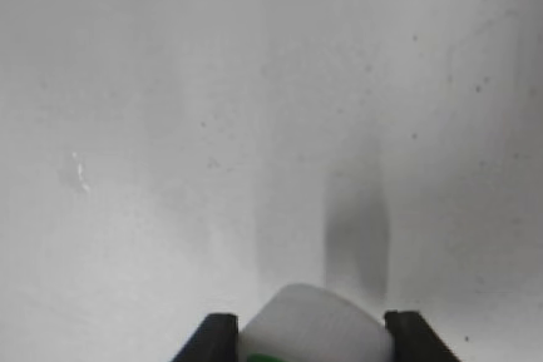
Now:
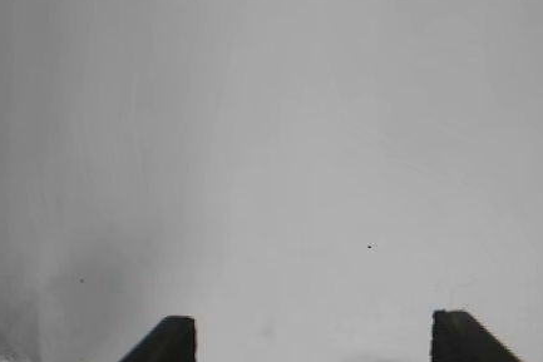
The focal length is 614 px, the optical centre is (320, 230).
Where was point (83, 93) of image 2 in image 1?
out of view
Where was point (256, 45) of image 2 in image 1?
out of view
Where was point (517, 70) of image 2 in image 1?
out of view
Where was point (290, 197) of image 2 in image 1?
out of view
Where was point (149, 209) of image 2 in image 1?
out of view
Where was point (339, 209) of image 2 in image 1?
out of view
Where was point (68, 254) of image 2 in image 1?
out of view
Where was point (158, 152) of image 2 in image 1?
out of view
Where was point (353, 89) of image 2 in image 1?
out of view
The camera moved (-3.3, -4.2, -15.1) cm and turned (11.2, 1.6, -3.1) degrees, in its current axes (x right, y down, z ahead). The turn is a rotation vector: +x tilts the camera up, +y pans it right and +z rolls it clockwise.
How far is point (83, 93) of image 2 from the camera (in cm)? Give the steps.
Match in image 1: out of view, so can't triangulate
Depth ≈ 29.4 cm
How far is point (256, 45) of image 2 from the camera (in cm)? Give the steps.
Match in image 1: out of view, so can't triangulate
Depth ≈ 26.5 cm
